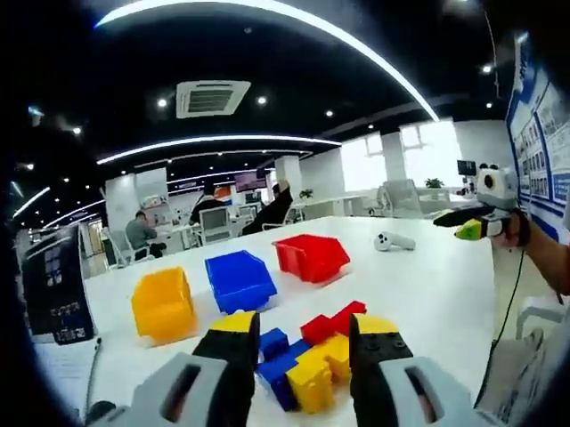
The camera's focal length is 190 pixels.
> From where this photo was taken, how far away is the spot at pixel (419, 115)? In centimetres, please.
Roughly 282.2 cm.
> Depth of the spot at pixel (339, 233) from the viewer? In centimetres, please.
84.3 cm.
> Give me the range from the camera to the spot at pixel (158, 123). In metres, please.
Approximately 2.093 m.
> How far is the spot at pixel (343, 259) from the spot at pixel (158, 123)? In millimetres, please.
approx 3401 mm
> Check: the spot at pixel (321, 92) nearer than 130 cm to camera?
No
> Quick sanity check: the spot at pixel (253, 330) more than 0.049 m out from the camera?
Yes
